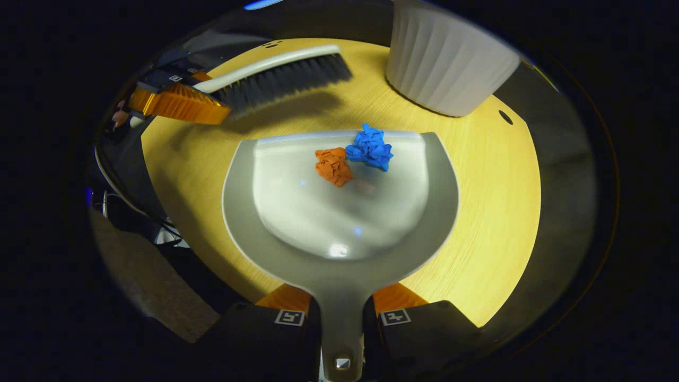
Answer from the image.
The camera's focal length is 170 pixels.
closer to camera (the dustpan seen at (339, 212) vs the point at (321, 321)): The point at (321, 321)
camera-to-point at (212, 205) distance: 17.4cm
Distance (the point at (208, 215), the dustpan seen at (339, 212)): 17.1cm
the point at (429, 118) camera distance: 20.7cm
